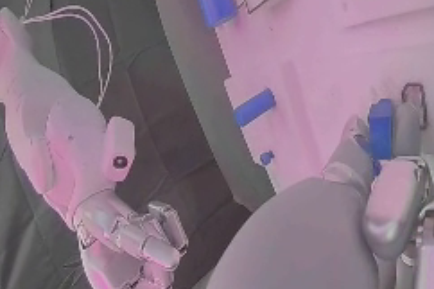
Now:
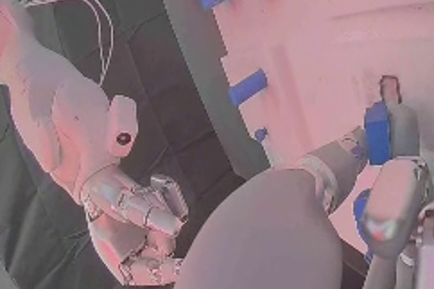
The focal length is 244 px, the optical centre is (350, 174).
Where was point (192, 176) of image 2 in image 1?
[192, 206]
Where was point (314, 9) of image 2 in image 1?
[328, 21]
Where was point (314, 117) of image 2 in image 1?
[326, 136]
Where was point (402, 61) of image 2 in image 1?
[427, 67]
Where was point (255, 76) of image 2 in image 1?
[261, 95]
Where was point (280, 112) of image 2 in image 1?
[288, 132]
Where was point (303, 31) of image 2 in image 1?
[316, 44]
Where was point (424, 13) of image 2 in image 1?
out of view
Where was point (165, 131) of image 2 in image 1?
[165, 160]
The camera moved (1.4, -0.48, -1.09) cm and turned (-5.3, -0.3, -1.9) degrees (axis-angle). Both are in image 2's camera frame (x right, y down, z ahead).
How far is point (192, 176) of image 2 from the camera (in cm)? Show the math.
In image 1: (192, 206)
Lens distortion: too large to triangulate
Depth ~ 109.5 cm
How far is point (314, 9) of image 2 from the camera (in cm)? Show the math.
In image 1: (328, 21)
Lens distortion: too large to triangulate
Depth ~ 15.3 cm
